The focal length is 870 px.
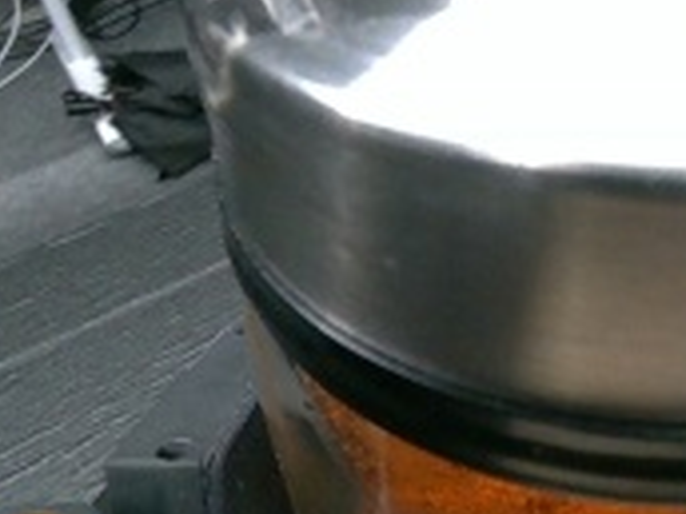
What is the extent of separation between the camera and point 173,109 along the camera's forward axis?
1925mm

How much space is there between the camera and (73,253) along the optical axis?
0.963ft

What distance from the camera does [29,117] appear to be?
209.4cm

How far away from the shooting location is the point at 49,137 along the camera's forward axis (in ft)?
6.61

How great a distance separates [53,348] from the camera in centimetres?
26.6

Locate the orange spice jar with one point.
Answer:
[660,444]

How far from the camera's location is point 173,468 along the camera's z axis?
0.08m

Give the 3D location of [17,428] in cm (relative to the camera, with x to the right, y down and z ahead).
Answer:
(-8.4, 4.6, 24.7)

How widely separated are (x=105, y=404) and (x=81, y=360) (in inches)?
0.77

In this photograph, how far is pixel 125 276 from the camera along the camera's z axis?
0.28 meters

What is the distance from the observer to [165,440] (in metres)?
0.08

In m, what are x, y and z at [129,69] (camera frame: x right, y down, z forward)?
(-0.451, -0.407, 2.057)
